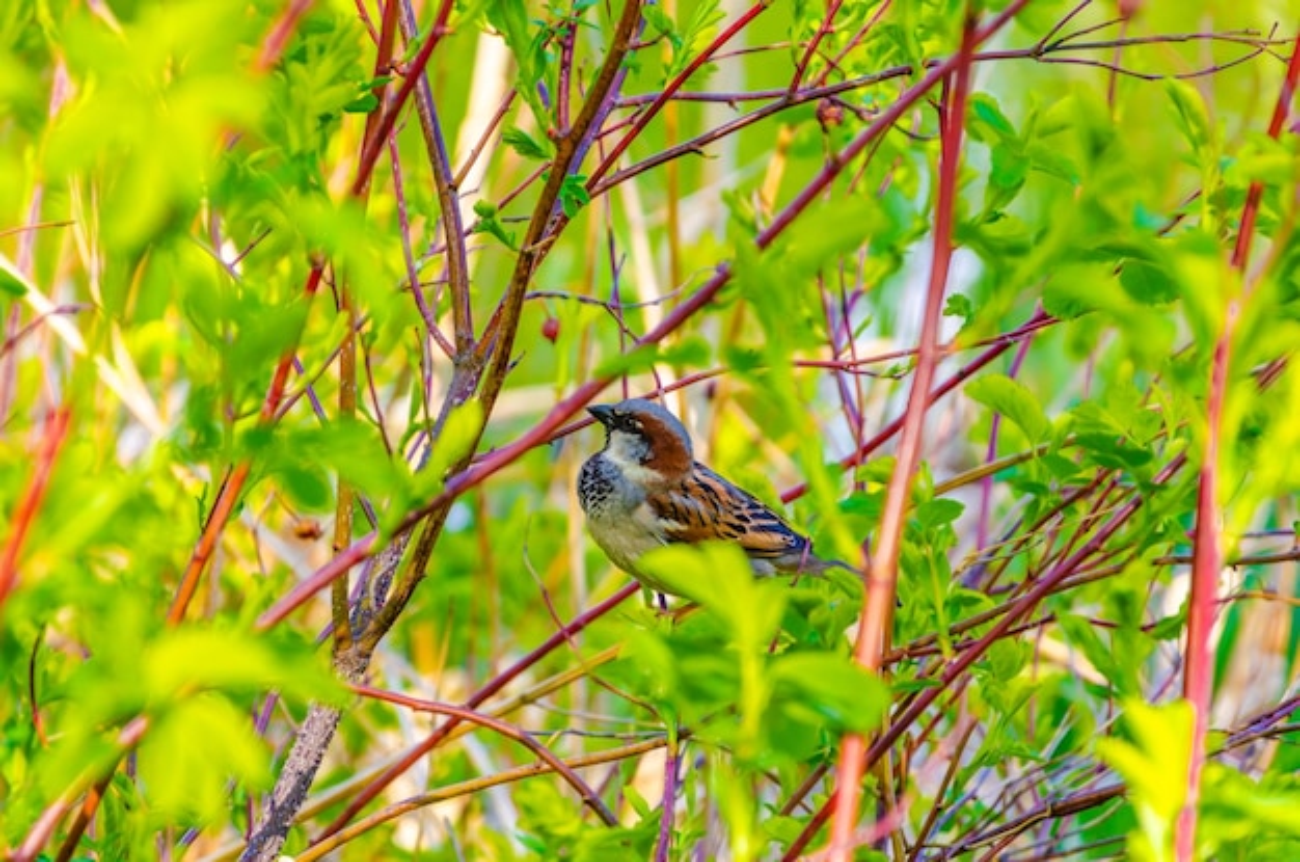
Work out which of the point at (1078, 231) and the red stem at (476, 701) is closer to the camera.
A) the point at (1078, 231) B) the red stem at (476, 701)
A) the point at (1078, 231)
Report the point-to-point distance between the brown branch at (505, 732) and the red stem at (476, 701).
A) 5 inches B) 3 inches C) 2 inches D) 8 inches
A) 5 inches
How far does the point at (1101, 204) sit from the point at (1078, 231)?
A) 4 inches B) 2 inches C) 1 inch
C) 1 inch
What is the depth value of the brown branch at (505, 732)?
A) 95 inches B) 61 inches C) 39 inches D) 25 inches
C) 39 inches
Work out how far the point at (42, 580) is from the camera's viewpoint.
A) 34 inches B) 55 inches
A) 34 inches
how far away is the point at (470, 368) from the camera in this shot
A) 43 inches B) 70 inches
A) 43 inches
how far apart the point at (42, 580) and the point at (470, 368)
A) 25 inches B) 11 inches C) 16 inches D) 7 inches
B) 11 inches
Checking: how far is the point at (1101, 204) from my camera right now?
A) 36 inches B) 25 inches C) 12 inches D) 17 inches
A) 36 inches
